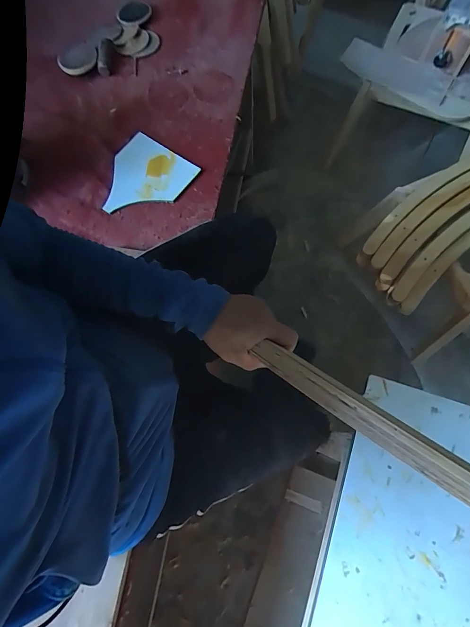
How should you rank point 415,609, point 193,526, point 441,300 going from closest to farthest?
point 415,609, point 193,526, point 441,300

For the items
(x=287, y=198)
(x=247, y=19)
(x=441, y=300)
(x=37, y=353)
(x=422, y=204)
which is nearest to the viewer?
(x=37, y=353)

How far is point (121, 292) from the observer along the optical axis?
1.415 feet

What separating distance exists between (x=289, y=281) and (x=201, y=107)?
31.45 inches

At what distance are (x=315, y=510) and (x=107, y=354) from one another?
0.74m

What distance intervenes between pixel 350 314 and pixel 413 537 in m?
0.98

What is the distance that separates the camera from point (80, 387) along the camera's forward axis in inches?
12.51

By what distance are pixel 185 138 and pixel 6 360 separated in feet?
2.40

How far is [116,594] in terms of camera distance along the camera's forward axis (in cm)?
51.2

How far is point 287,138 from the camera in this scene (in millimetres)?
1748

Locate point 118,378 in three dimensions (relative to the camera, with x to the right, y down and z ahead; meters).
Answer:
(-0.131, 0.073, 0.388)

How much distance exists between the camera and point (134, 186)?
0.75 meters

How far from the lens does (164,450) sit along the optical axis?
439 mm

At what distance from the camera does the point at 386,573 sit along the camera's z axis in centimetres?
45.4

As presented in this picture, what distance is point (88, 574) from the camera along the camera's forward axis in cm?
30.4

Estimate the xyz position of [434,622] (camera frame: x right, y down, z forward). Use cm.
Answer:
(25.2, 39.2, 43.8)

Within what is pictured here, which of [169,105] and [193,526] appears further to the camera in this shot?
[193,526]

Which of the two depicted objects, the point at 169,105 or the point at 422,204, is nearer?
the point at 169,105

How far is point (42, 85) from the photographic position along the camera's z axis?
86.0 cm

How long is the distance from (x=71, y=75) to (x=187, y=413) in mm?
870

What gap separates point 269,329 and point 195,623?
1202 millimetres

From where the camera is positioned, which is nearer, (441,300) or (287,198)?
(441,300)

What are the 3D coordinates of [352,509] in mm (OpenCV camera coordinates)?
(164, 273, 482)
